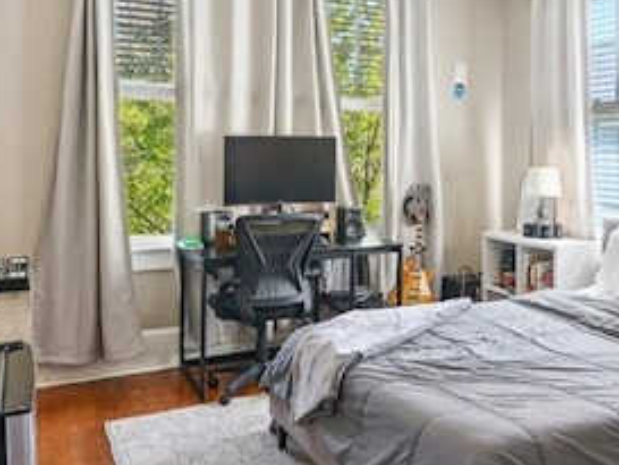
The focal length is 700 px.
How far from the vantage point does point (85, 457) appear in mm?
3348

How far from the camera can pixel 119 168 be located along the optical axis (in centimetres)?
417

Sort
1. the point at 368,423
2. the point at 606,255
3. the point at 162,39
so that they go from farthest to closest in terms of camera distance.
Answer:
the point at 162,39 → the point at 606,255 → the point at 368,423

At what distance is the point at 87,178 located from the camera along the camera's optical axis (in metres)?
4.14

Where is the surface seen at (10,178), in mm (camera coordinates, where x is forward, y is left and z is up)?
(4137, 1597, 321)

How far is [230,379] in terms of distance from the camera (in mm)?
4264

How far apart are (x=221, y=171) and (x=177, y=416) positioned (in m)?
1.46

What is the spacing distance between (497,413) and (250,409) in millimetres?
1948

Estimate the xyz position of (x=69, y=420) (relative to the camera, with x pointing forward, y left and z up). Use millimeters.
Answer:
(3777, 1132, -893)

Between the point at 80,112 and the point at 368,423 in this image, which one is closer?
the point at 368,423

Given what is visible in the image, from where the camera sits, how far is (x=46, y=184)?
4.20 m

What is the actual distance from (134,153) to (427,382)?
2672 millimetres

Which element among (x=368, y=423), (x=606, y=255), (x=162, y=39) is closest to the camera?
(x=368, y=423)

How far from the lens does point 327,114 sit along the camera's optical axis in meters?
4.59

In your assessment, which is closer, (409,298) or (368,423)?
(368,423)

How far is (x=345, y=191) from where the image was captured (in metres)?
4.69

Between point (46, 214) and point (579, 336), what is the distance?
2926mm

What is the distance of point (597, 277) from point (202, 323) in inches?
87.5

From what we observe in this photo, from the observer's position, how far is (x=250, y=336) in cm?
469

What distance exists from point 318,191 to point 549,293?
1624 millimetres

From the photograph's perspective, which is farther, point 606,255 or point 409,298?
point 409,298

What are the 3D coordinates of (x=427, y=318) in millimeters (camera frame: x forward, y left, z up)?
(3028, -518, -364)

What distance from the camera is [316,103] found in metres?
4.54
